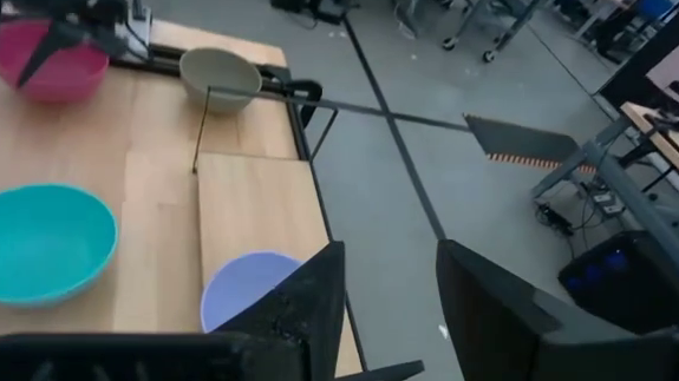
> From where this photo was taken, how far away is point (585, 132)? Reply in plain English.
368cm from the camera.
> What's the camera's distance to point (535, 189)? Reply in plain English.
264cm or so.
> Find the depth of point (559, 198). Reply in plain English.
That's 268cm.
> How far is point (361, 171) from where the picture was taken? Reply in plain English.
Around 208cm.
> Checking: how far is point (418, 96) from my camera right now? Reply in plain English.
Around 284cm.
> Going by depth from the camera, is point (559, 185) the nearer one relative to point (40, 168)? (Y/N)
N
